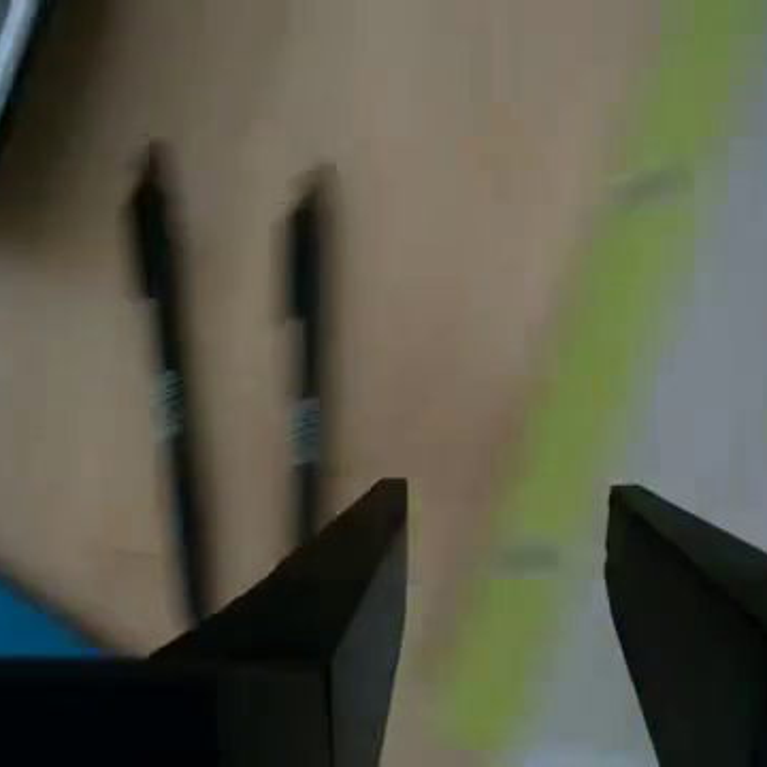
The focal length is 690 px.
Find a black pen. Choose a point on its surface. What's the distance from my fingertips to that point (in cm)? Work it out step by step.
Where the fingertips would meet: at (491, 511), depth ≈ 11.0 cm
Black pen: at (150, 220), depth ≈ 20.0 cm
Ahead = object depth − fingertip depth = 20.0 − 11.0 = 9.0 cm
Right of the fingertips ≈ -9.1 cm
Down from the fingertips ≈ -6.8 cm
Distance = √(ahead² + right² + down²) = √(9.0² + (-9.1)² + (-6.8)²) = 14.5 cm
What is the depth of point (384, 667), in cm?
8.0
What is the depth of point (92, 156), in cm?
19.8
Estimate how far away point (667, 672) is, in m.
0.079
